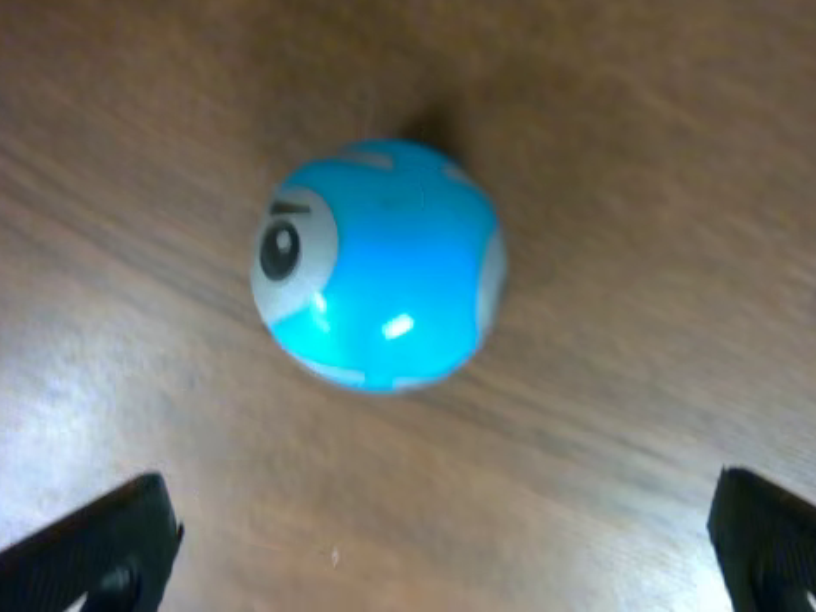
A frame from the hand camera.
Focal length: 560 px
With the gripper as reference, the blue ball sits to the left.
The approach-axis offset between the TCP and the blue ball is four centimetres.
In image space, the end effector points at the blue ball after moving up.
